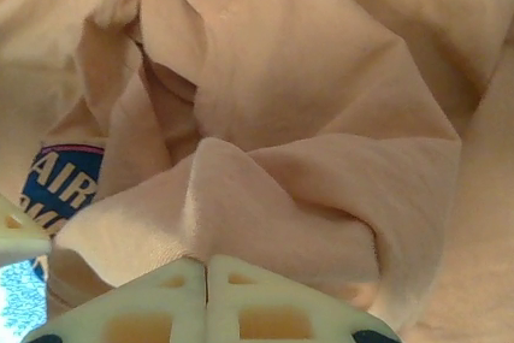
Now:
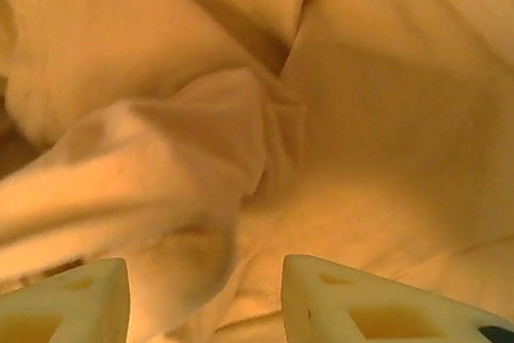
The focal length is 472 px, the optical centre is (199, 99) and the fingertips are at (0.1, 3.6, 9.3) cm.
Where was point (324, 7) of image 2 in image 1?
out of view
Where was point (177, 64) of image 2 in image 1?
[363, 92]
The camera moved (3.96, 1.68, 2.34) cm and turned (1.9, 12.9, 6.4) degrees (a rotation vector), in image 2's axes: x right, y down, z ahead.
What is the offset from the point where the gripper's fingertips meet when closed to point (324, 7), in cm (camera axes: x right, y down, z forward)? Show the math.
In image 1: out of view, so can't triangulate
Estimated depth ≈ 24.8 cm
Right of the camera = (x − centre x) × depth / focal length = (324 − 199) × 24.8 / 472 = 6.6 cm
Down from the camera = (y − centre y) × depth / focal length = (7 − 99) × 24.8 / 472 = -4.8 cm
From the fingertips = (right, down, depth) − fingertips = (6.6, -4.8, 24.8) − (0.1, 3.6, 9.3) = (6.5, -8.4, 15.5) cm
If I closed now, would that point be between the fingertips? no
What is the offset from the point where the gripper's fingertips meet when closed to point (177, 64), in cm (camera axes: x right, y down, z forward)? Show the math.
In image 1: (363, 92)
Lens distortion: small
With the camera's turn undone = (363, 92) rotated by (-1.9, -12.9, -6.4) degrees = (250, 96)
Shift in x = 250 − 177 = 73 px
Pixels from centre = 250 − 199 = 51 px
Depth = (focal length × move right − pixels from centre × move ahead) / shift = (472 × 3.96 − 51 × 2.34) / 73 = (1869.12 − 119.34) / 73 = 1749.78 / 73 = 24.0 cm
Right of the camera = (x − centre x) × depth / focal length = (177 − 199) × 24.0 / 472 = -1.1 cm
Down from the camera = (y − centre y) × depth / focal length = (64 − 99) × 24.0 / 472 = -1.8 cm
From the fingertips = (right, down, depth) − fingertips = (-1.1, -1.8, 24.0) − (0.1, 3.6, 9.3) = (-1.2, -5.4, 14.7) cm
If I closed now, would that point be between the fingertips? no
